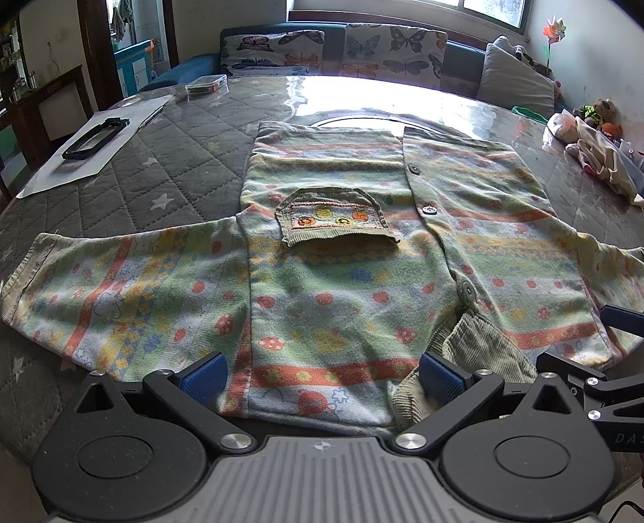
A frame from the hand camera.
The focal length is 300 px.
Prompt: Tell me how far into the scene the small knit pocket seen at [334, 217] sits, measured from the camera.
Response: 22.5 cm

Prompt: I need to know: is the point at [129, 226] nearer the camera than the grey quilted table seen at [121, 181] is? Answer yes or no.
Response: yes

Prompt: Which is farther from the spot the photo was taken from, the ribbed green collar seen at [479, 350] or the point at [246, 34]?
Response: the point at [246, 34]

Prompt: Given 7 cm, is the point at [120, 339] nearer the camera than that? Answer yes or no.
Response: no

